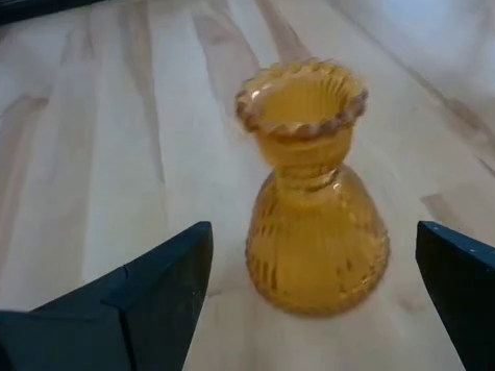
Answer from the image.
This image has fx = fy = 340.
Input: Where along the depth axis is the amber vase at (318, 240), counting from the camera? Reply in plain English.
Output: From where the picture was taken, the amber vase is about 13.1 centimetres away.
